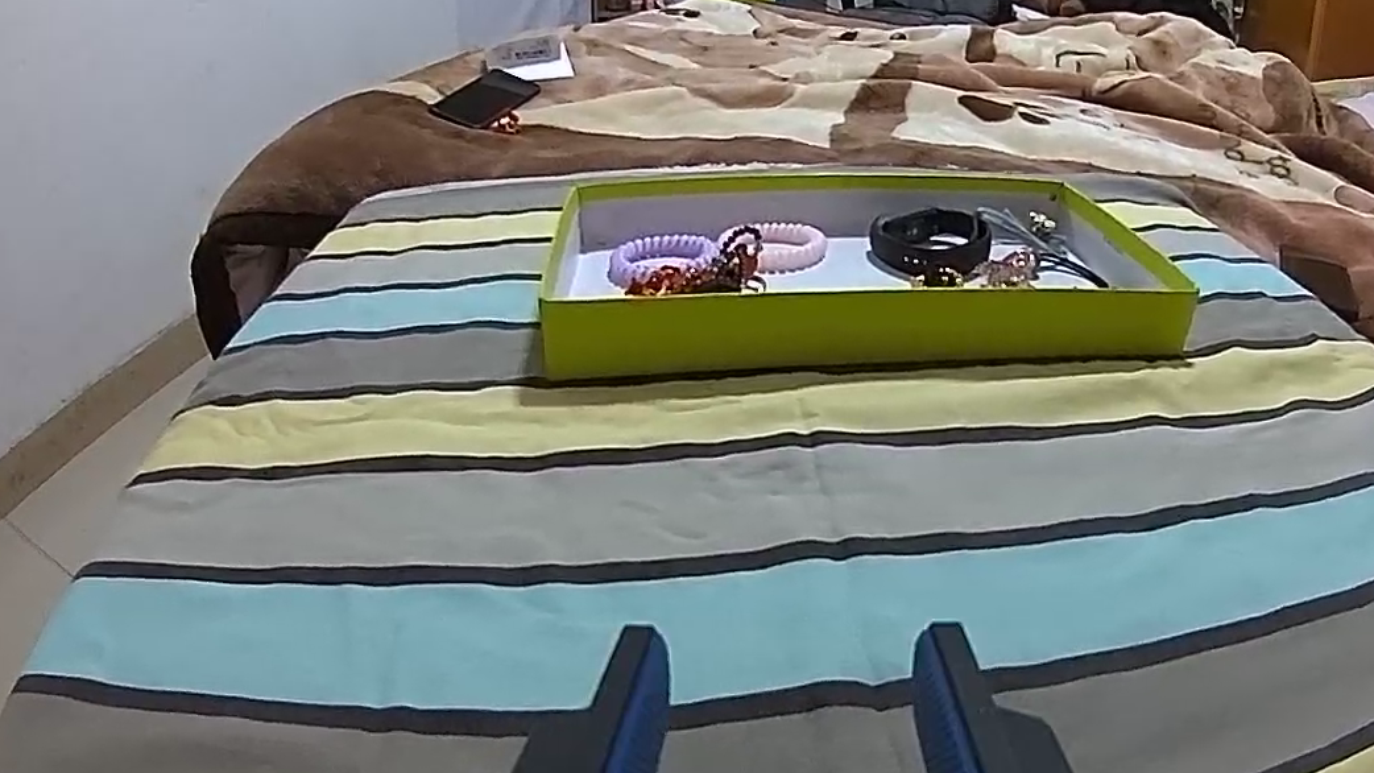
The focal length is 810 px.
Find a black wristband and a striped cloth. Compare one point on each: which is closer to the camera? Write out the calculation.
Black wristband: at (897, 243), depth ~ 38.7 cm
Striped cloth: at (384, 546), depth ~ 22.4 cm
Comparison: 22.4 < 38.7
Answer: striped cloth
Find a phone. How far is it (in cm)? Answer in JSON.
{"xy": [493, 94], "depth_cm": 90.6}
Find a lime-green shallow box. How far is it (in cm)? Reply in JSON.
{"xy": [845, 309], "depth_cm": 30.3}
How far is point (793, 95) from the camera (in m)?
0.96
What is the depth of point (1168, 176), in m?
0.81
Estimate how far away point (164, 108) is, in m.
1.09
